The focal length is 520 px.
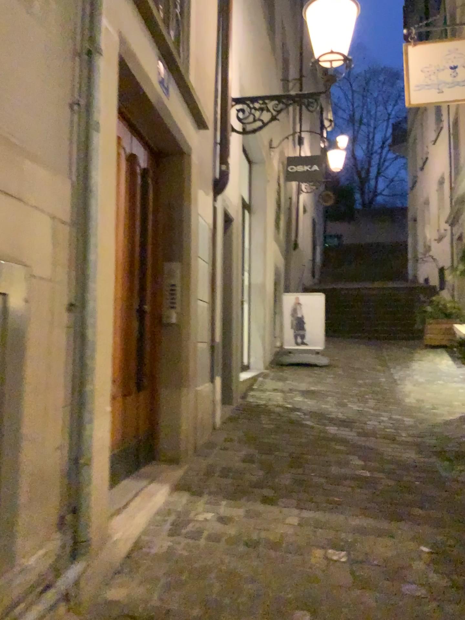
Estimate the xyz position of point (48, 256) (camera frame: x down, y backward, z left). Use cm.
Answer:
(-15, -166, 59)

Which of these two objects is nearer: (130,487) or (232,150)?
(130,487)

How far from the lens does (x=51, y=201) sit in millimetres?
1681

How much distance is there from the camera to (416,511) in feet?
9.23

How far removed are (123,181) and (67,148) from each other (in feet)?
3.52

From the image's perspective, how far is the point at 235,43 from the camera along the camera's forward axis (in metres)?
4.61

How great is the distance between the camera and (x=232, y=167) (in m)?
4.82

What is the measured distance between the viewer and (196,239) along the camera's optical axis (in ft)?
12.3

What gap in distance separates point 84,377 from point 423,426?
352cm

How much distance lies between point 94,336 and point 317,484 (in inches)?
73.5

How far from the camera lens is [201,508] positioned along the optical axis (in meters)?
2.75

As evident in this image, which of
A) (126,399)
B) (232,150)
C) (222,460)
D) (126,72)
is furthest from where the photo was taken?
(232,150)

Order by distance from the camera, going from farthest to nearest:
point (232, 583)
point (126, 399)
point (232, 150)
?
1. point (232, 150)
2. point (126, 399)
3. point (232, 583)

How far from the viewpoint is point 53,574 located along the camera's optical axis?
164 cm

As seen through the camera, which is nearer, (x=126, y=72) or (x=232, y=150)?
(x=126, y=72)

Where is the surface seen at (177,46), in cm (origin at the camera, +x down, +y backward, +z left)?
(-173, -347, 37)

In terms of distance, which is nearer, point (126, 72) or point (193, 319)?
point (126, 72)

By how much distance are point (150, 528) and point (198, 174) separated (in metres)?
2.44

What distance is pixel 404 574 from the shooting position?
2201 millimetres

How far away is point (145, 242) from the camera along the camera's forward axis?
3.34m

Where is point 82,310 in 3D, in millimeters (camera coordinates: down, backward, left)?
(24, -1864, 539)

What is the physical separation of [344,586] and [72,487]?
117 centimetres

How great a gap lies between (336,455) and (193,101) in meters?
2.73
